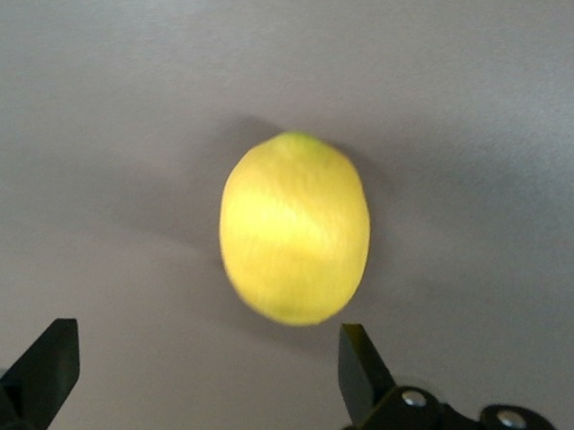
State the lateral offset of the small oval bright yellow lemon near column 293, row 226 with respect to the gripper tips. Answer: Right: 3.0 cm.
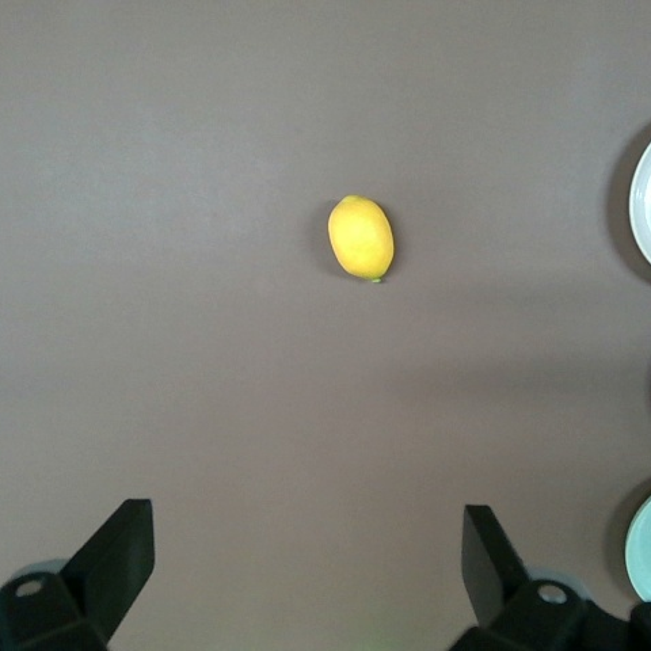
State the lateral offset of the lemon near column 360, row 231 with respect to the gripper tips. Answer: Right: 2.7 cm.
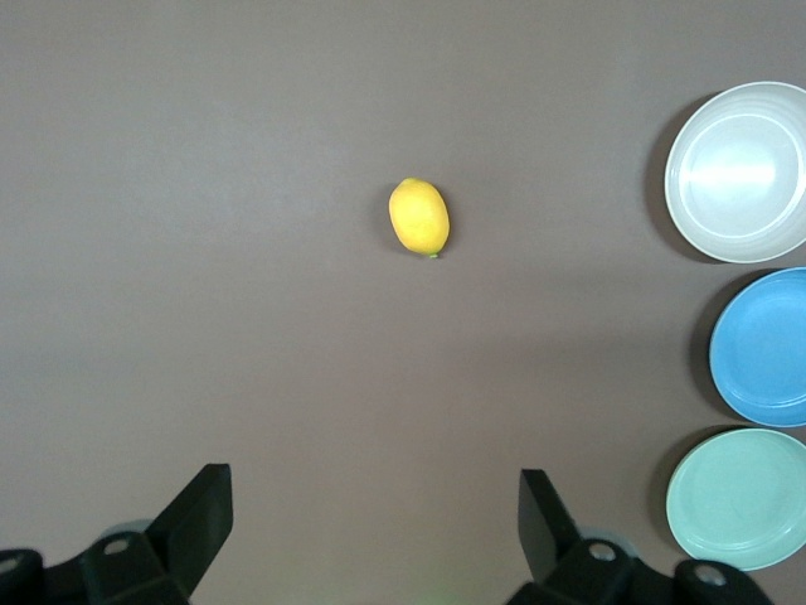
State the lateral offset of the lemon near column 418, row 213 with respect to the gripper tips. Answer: Right: 2.2 cm.
